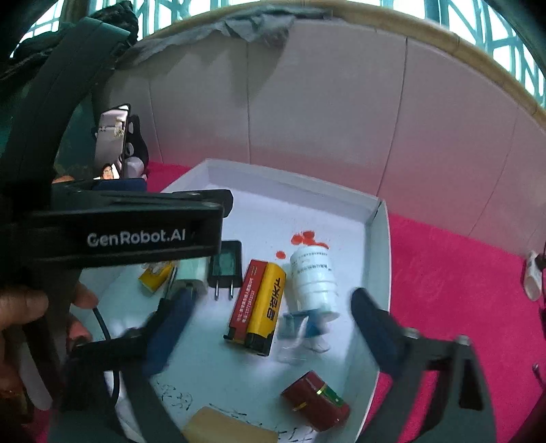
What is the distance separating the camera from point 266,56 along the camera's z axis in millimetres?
183

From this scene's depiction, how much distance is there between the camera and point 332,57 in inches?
6.39

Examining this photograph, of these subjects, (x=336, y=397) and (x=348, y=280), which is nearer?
(x=336, y=397)

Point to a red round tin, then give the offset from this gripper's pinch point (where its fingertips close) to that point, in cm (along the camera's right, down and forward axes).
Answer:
(316, 404), offset (2.4, 6.2, -4.3)

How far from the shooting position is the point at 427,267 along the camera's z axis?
18.6 cm

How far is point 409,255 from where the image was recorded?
0.655 ft

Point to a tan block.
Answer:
[229, 429]

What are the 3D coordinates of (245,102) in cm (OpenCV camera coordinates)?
(-3.3, -16.2, 23.0)

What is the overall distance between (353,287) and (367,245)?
0.057m

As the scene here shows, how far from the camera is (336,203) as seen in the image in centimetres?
23.5

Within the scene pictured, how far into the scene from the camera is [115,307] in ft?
0.482

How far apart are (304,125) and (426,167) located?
0.533 ft

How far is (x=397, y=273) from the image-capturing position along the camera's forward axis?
0.183m

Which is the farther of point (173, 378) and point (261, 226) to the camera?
point (261, 226)

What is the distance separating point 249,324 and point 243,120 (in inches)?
9.43

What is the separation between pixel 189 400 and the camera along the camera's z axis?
10.3 cm

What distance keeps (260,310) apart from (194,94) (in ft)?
0.947

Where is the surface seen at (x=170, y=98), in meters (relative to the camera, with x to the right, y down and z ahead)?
(-0.157, -0.204, 0.252)

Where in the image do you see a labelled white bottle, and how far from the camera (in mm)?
(314, 283), 141 mm
